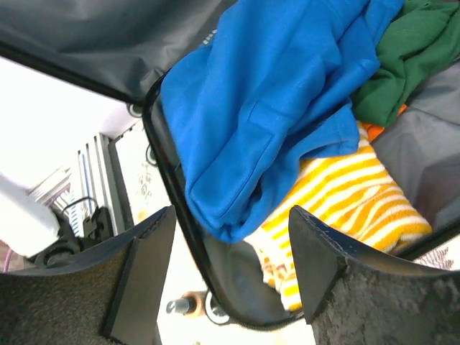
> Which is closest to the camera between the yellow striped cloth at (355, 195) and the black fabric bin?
the yellow striped cloth
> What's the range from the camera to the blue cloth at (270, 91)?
270mm
